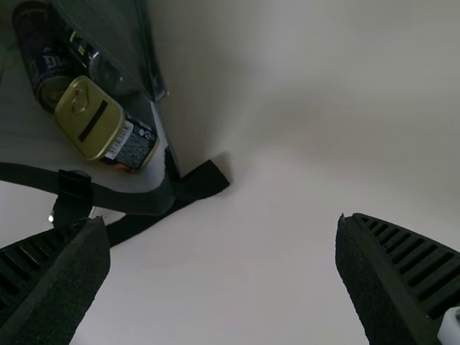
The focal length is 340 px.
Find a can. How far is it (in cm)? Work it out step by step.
Location: (106, 135)
Endpoints: (83, 155), (121, 107)
Span in pixels = sqrt((121 - 83)^2 + (155 - 107)^2) = 61 px
Actual span: about 5.6 cm
Depth = focal length * actual span / span in pixels = 340 * 5.6 / 61 = 31.2 cm
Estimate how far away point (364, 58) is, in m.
0.239
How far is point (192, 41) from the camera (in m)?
0.325
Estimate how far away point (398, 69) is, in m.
0.226
